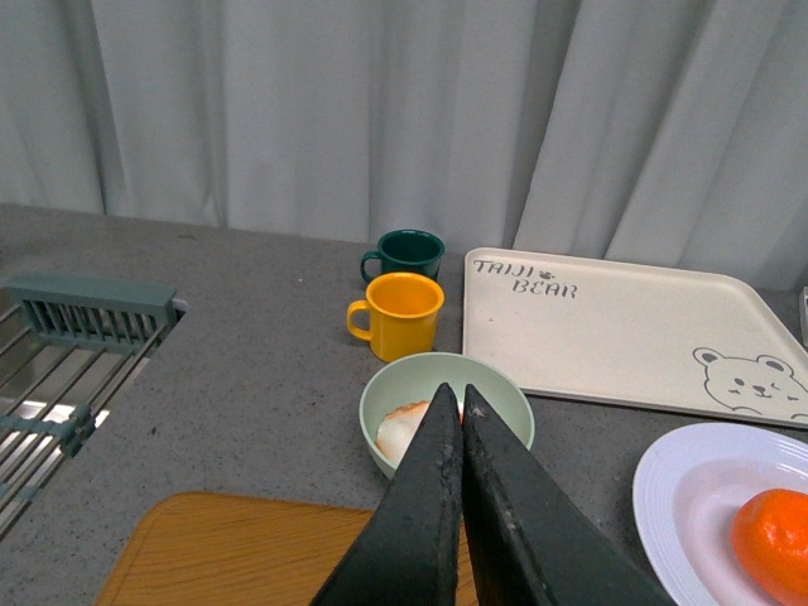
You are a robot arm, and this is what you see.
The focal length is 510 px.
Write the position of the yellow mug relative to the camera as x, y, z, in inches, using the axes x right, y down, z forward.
(0.0, -0.3, 21.0)
